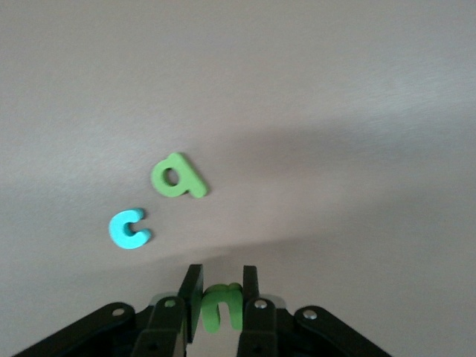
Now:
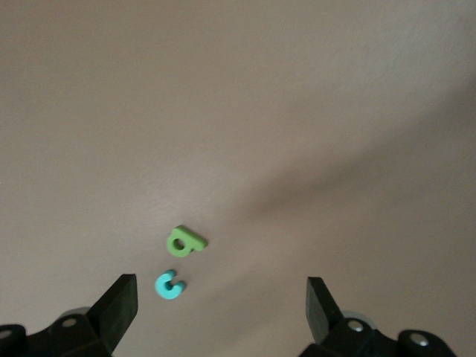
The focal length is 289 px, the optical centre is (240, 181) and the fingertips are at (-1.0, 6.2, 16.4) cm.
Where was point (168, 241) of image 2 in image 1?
[158, 166]
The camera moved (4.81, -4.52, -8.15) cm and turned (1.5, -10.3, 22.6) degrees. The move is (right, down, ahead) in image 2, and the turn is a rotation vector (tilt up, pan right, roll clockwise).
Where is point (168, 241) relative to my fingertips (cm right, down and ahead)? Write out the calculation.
Match in image 1: (158, 166)
Lens distortion: small
Corrected for the turn = (158, 166) rotated by (-1.5, 10.3, -22.6) degrees = (213, 195)
Parallax in y = 195 - 241 = -46 px
Pixels from centre = 195 - 181 = 14 px
Depth = (focal length * move down - pixels from centre * move ahead) / parallax = (289 * (-4.52) - 14 * (-8.15)) / (-46) = (-1306.28 - (-114.1)) / (-46) = -1192.18 / (-46) = 25.9 cm
Right of the camera = (x - centre x) * depth / focal length = (168 - 240) * 25.9 / 289 = -6.5 cm
Down from the camera = (y - centre y) * depth / focal length = (241 - 181) * 25.9 / 289 = 5.4 cm
From the fingertips = (right, down, depth) - fingertips = (-6.5, 5.4, 25.9) - (-1.0, 6.2, 16.4) = (-5.5, -0.8, 9.5) cm
Between the fingers? no
